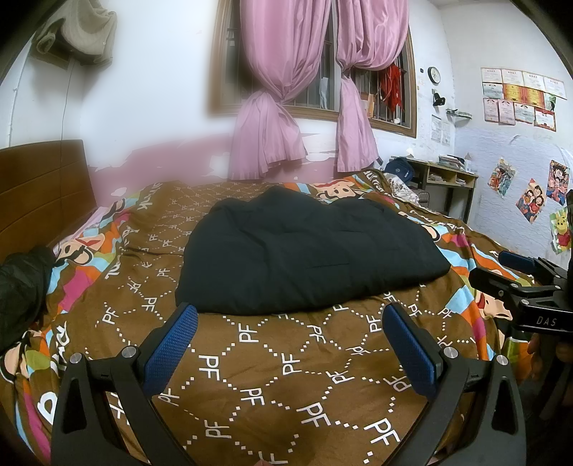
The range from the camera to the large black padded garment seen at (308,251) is 0.321 m.
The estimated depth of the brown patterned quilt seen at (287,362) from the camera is 0.255 m.
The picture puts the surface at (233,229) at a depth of 0.344 m.
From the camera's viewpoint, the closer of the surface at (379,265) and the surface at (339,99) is the surface at (379,265).
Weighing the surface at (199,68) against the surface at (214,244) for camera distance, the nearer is the surface at (214,244).
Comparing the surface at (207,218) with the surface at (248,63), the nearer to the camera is the surface at (207,218).
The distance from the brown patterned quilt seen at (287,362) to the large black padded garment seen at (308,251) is 0.160 m.
